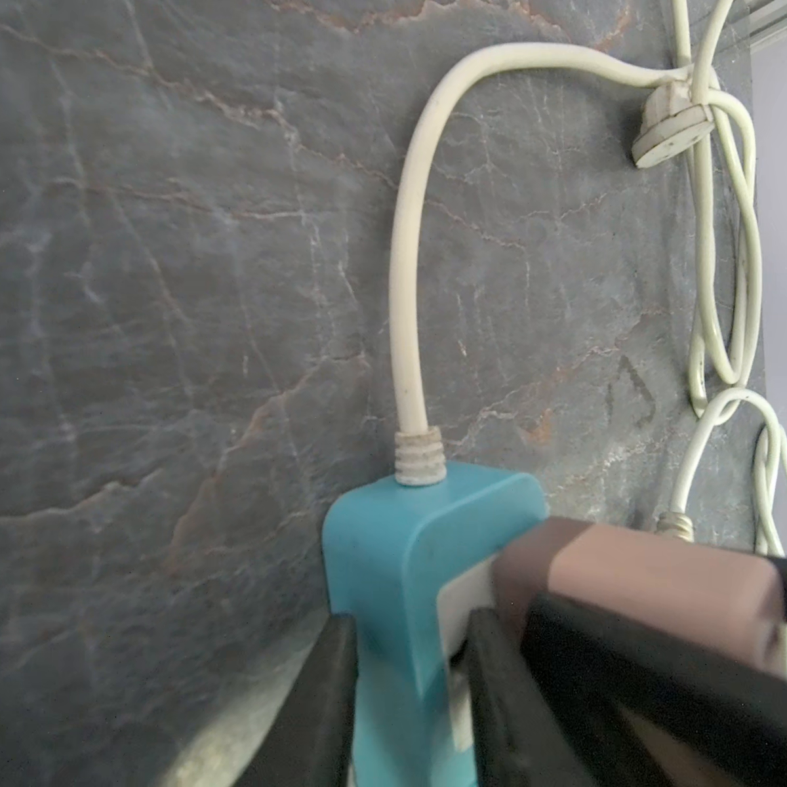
The gripper's vertical error to the teal power strip at (404,536), expressed in its own frame, is 2.3 centimeters up.
